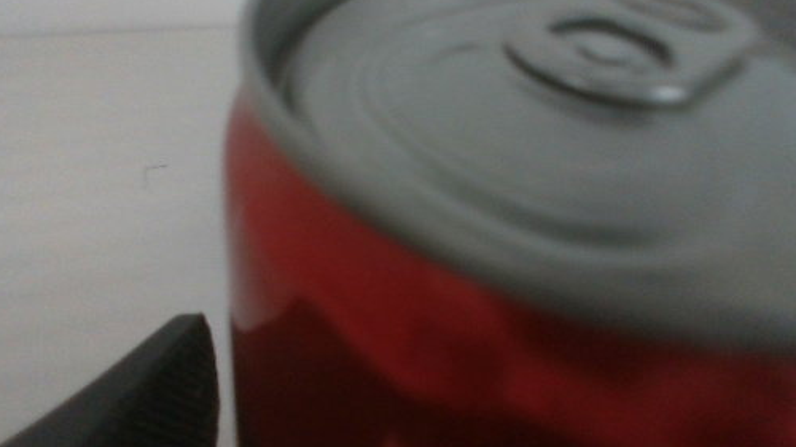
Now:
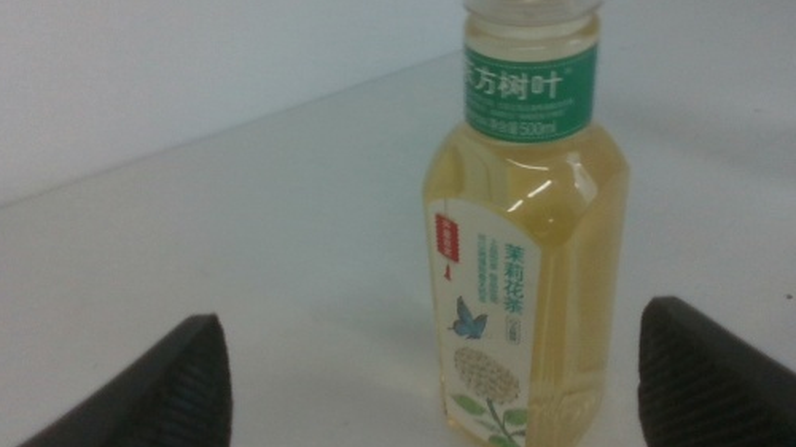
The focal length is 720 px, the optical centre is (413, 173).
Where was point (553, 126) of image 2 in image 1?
out of view
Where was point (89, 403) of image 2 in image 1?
on the gripper
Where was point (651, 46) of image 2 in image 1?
out of view
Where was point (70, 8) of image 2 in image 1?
out of view
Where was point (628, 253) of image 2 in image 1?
out of view
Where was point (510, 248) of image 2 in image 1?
out of view
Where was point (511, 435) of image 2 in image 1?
out of view
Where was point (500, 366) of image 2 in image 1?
out of view
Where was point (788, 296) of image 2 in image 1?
out of view
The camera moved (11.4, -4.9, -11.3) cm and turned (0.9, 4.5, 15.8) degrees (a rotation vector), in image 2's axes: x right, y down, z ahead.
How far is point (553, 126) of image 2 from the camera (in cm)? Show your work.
Match in image 1: out of view, so can't triangulate
Estimated depth ≈ 21.6 cm
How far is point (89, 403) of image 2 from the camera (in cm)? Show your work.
Match in image 1: it moves with the camera, so can't triangulate
Estimated depth ≈ 8.9 cm
